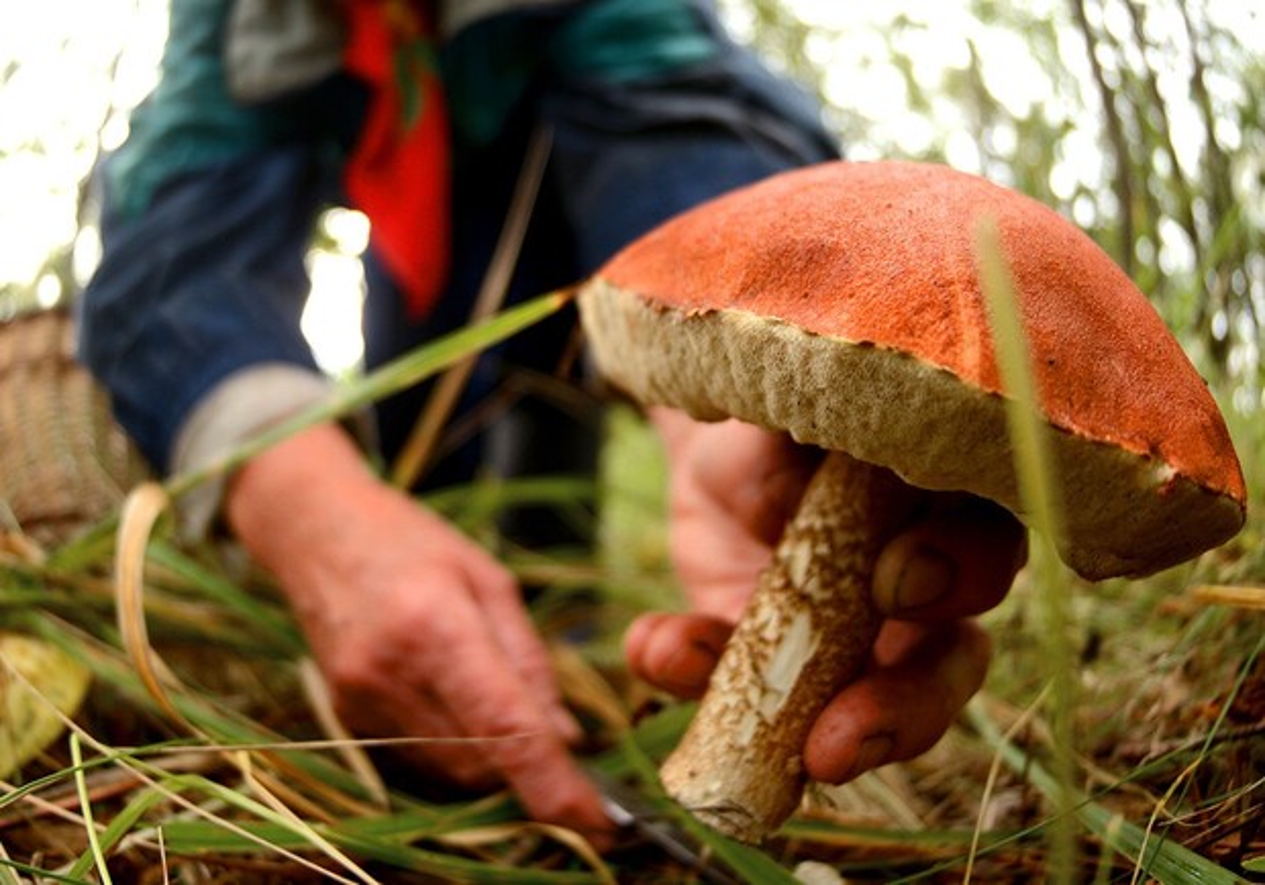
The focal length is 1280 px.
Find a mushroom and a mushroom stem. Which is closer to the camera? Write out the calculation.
Mushroom: at (892, 419), depth ≈ 22.3 cm
Mushroom stem: at (788, 653), depth ≈ 27.7 cm
Comparison: 22.3 < 27.7
Closer: mushroom
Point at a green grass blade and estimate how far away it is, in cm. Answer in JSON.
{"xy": [337, 410], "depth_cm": 34.5}
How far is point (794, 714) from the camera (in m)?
0.276
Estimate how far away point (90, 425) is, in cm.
49.0
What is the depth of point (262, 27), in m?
0.481
